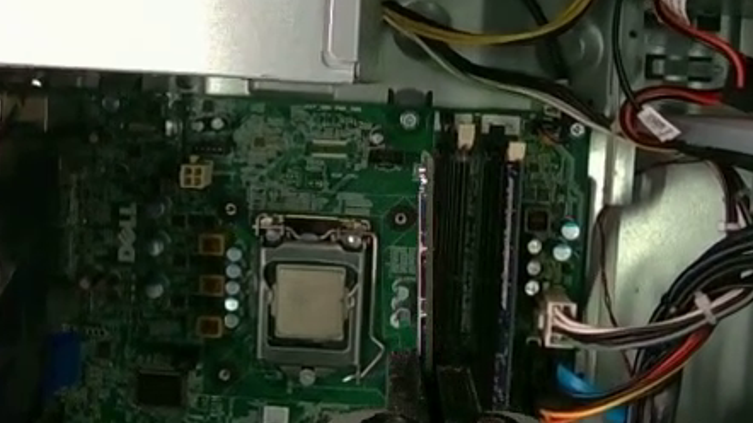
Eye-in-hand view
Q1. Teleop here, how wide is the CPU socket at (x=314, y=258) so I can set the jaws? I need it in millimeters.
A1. The real width of the CPU socket at (x=314, y=258) is roughly 45 millimeters.

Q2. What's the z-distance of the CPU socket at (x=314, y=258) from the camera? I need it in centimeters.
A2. In camera coordinates, the CPU socket at (x=314, y=258) has a depth of 29.2 centimeters.

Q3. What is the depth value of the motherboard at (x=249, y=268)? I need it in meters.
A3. The distance from the camera to the motherboard at (x=249, y=268) is 0.298 meters.

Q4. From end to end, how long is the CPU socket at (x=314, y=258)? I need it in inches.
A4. The span of the CPU socket at (x=314, y=258) along its longest direction is 2.6 inches.

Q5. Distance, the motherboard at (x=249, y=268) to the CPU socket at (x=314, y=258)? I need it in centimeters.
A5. The segment joining the motherboard at (x=249, y=268) and the CPU socket at (x=314, y=258) has a length of 3.0 centimeters.

